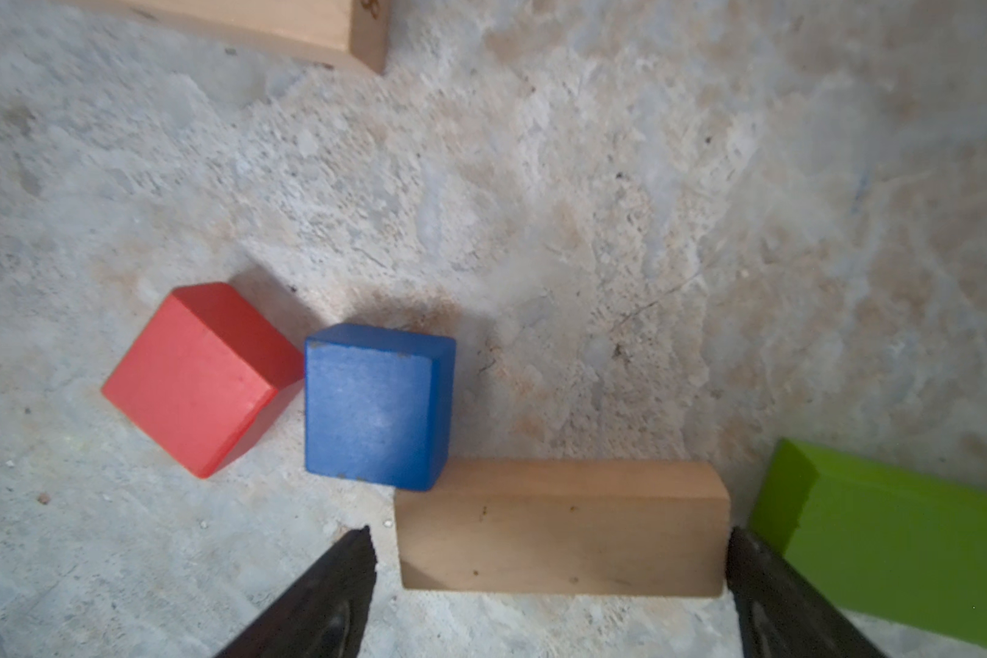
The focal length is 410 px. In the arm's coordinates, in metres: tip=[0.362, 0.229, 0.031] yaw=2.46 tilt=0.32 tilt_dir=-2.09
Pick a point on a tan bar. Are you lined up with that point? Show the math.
Tan bar: pixel (562, 529)
Going straight down, the gripper lands at: (542, 554)
Offset right in the picture ≈ 0.005 m
Offset up in the picture ≈ 0.007 m
Picture right, in the arm's axes = (cos(yaw), sin(yaw)) = (cos(2.46), sin(2.46)) = (-0.777, 0.630)
Picture up, in the arm's axes = (-sin(yaw), cos(yaw)) = (-0.630, -0.777)
Move = offset right × picture right + offset up × picture up = 0.005 × (-0.777, 0.630) + 0.007 × (-0.630, -0.777) = (-0.008, -0.002) m
Goal = tip + move = (0.362, 0.229) + (-0.008, -0.002) = (0.354, 0.227) m
Distance to move = √((-0.008)² + (-0.002)²) = 0.008 m
Lined up (within 0.02 m)? 0.008 < 0.02, so yes
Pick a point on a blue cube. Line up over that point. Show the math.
Blue cube: pixel (377, 404)
Going straight down, the gripper lands at: (542, 554)
Offset right in the picture ≈ -0.035 m
Offset up in the picture ≈ 0.035 m
Picture right, in the arm's axes = (cos(yaw), sin(yaw)) = (cos(2.46), sin(2.46)) = (-0.777, 0.630)
Picture up, in the arm's axes = (-sin(yaw), cos(yaw)) = (-0.630, -0.777)
Move = offset right × picture right + offset up × picture up = -0.035 × (-0.777, 0.630) + 0.035 × (-0.630, -0.777) = (0.005, -0.049) m
Goal = tip + move = (0.362, 0.229) + (0.005, -0.049) = (0.367, 0.180) m
Distance to move = √(0.005² + (-0.049)²) = 0.049 m
Lined up to begin with (within 0.02 m)? 0.049 ≥ 0.02, so no
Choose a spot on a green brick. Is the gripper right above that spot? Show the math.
Green brick: pixel (920, 544)
Going straight down, the gripper lands at: (542, 554)
Offset right in the picture ≈ 0.082 m
Offset up in the picture ≈ 0.006 m
Picture right, in the arm's axes = (cos(yaw), sin(yaw)) = (cos(2.46), sin(2.46)) = (-0.777, 0.630)
Picture up, in the arm's axes = (-sin(yaw), cos(yaw)) = (-0.630, -0.777)
Move = offset right × picture right + offset up × picture up = 0.082 × (-0.777, 0.630) + 0.006 × (-0.630, -0.777) = (-0.067, 0.047) m
Goal = tip + move = (0.362, 0.229) + (-0.067, 0.047) = (0.295, 0.276) m
Distance to move = √((-0.067)² + 0.047²) = 0.082 m
Lined up (within 0.02 m)? 0.082 ≥ 0.02, so no
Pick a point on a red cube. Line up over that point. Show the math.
Red cube: pixel (197, 376)
Going straight down, the gripper lands at: (542, 554)
Offset right in the picture ≈ -0.075 m
Offset up in the picture ≈ 0.040 m
Picture right, in the arm's axes = (cos(yaw), sin(yaw)) = (cos(2.46), sin(2.46)) = (-0.777, 0.630)
Picture up, in the arm's axes = (-sin(yaw), cos(yaw)) = (-0.630, -0.777)
Move = offset right × picture right + offset up × picture up = -0.075 × (-0.777, 0.630) + 0.040 × (-0.630, -0.777) = (0.033, -0.078) m
Goal = tip + move = (0.362, 0.229) + (0.033, -0.078) = (0.395, 0.151) m
Distance to move = √(0.033² + (-0.078)²) = 0.085 m
Lined up to begin with (within 0.02 m)? 0.085 ≥ 0.02, so no
